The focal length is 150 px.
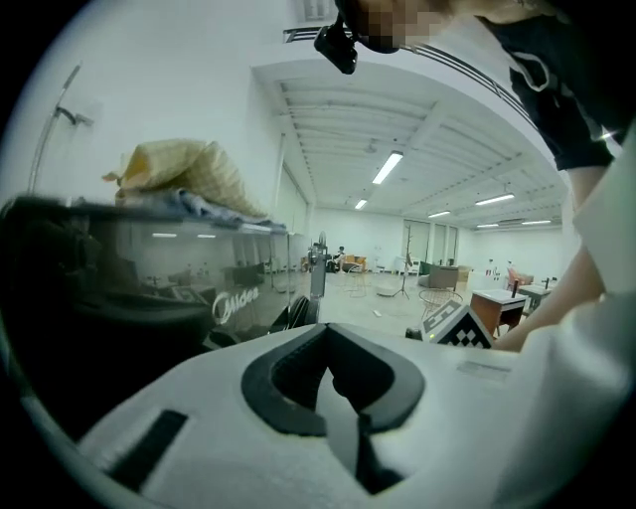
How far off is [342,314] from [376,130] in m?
2.888

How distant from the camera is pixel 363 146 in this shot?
226.0 centimetres

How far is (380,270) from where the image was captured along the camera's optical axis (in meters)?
5.493

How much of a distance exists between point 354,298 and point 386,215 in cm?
381.6

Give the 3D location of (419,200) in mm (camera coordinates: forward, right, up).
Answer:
(4301, 3229, 1735)

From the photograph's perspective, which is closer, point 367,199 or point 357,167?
point 357,167

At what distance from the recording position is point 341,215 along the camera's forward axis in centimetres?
555.5

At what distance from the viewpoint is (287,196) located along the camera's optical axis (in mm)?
3048

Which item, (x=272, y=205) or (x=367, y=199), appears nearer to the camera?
(x=272, y=205)

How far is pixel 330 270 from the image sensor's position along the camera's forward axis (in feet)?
17.952

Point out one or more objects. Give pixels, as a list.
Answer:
- washing machine [238, 297]

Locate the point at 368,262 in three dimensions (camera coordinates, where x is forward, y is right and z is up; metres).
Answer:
(5.536, 1.753, -0.383)

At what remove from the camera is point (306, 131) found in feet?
6.610

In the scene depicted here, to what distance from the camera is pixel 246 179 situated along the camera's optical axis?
124.6 centimetres

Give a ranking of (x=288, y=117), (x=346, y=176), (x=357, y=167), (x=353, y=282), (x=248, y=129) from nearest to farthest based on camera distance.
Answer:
1. (x=248, y=129)
2. (x=288, y=117)
3. (x=357, y=167)
4. (x=346, y=176)
5. (x=353, y=282)

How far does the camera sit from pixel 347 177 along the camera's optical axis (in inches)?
141.91

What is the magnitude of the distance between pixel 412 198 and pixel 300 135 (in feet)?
12.819

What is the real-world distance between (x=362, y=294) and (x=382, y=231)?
3.125 meters
